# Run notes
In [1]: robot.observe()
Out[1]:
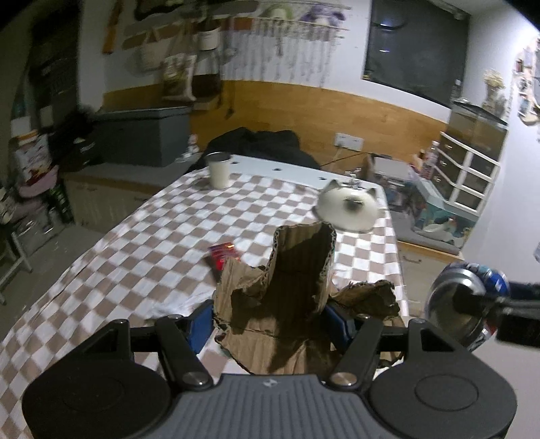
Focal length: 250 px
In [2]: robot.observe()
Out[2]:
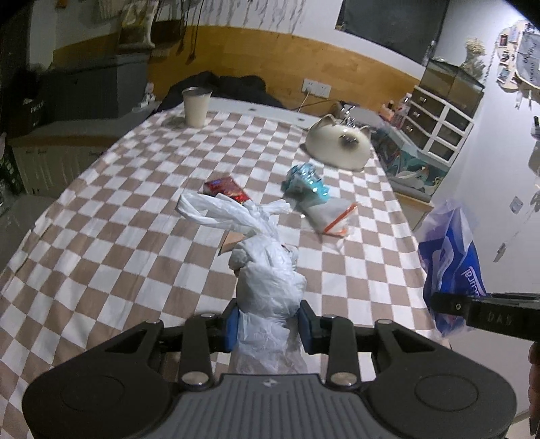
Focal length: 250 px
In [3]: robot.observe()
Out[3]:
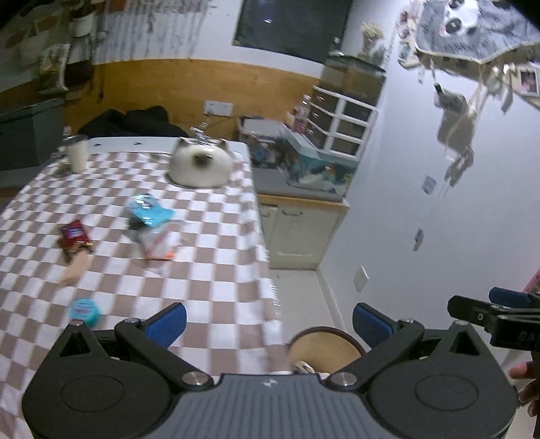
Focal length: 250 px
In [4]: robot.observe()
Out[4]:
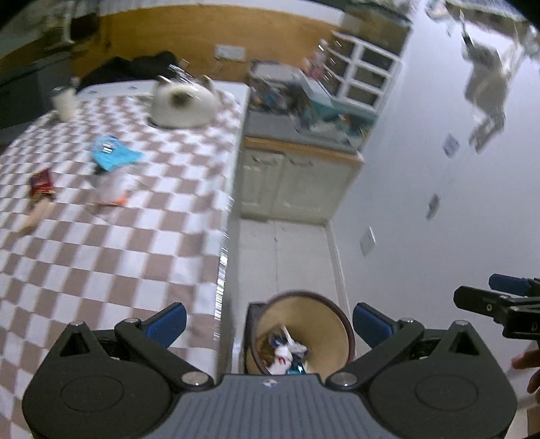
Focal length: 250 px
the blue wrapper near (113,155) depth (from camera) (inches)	14.2
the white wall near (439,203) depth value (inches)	24.0
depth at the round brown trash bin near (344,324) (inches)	22.6
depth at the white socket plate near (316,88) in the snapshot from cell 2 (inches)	51.1
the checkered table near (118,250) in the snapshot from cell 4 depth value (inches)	11.9
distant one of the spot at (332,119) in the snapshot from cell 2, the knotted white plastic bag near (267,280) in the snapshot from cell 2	spot at (332,119) in the snapshot from cell 2
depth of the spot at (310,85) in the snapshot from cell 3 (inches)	53.1
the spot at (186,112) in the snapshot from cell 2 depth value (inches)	23.6
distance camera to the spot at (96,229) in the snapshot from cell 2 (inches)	12.9
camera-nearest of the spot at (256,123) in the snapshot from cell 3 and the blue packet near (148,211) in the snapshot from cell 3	blue packet near (148,211) in the snapshot from cell 3
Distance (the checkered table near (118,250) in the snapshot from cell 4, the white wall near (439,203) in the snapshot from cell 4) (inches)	30.7
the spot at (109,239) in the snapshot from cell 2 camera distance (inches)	12.7
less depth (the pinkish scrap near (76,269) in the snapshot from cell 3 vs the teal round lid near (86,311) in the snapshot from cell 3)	teal round lid
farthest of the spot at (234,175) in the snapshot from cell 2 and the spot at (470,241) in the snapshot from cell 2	spot at (234,175) in the snapshot from cell 2
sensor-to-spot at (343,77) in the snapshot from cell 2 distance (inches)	48.4
